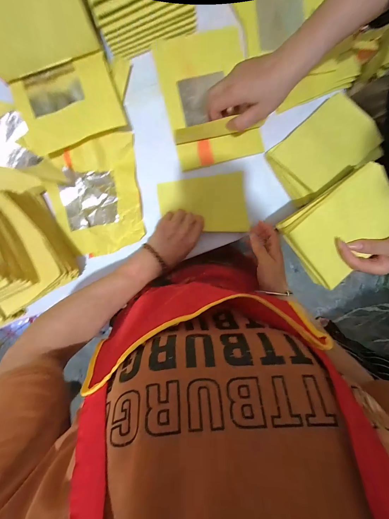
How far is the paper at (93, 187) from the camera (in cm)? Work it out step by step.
Edge pixels: (98, 135), (98, 256)
Real span: about 22.2 cm
Span in the image = 256 - 135 = 121 px
Focal length: about 240 px
Distance from the camera = focal length * real span / span in the image = 240 * 22.2 / 121 = 44.0 cm
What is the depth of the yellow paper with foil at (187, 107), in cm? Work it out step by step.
Edge pixels: (193, 33), (224, 162)
Real span: about 23.1 cm
Span in the image = sqrt((224 - 193)^2 + (162 - 33)^2) = 133 px
Distance from the camera = focal length * real span / span in the image = 240 * 23.1 / 133 = 41.7 cm
